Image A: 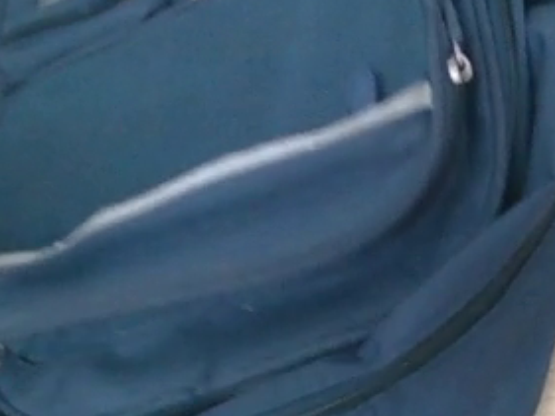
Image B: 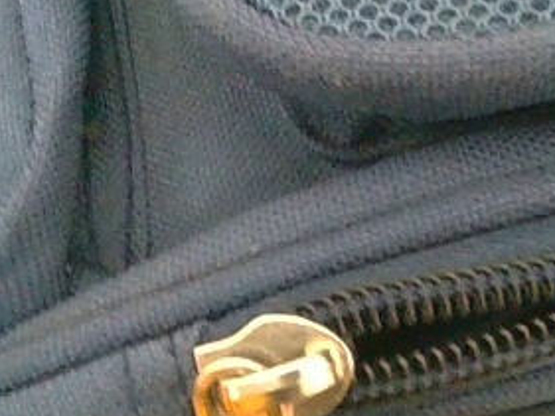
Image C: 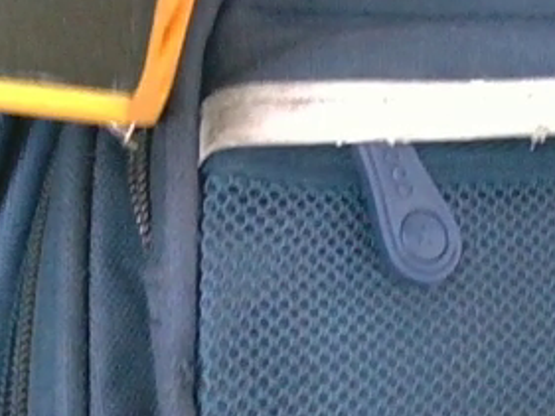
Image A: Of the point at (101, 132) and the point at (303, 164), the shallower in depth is the point at (303, 164).
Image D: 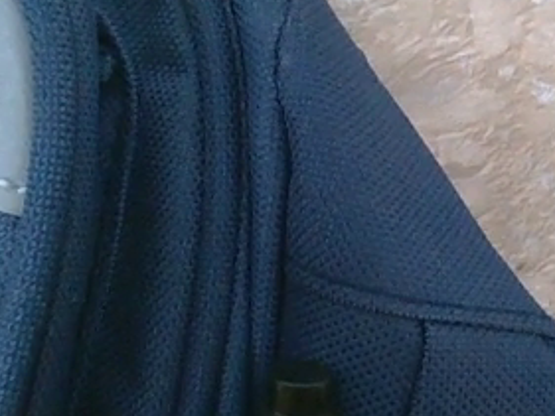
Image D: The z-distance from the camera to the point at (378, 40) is 14 centimetres.
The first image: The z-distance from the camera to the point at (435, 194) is 27 centimetres.
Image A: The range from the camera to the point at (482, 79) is 28 centimetres.
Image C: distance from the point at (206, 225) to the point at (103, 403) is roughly 3 centimetres
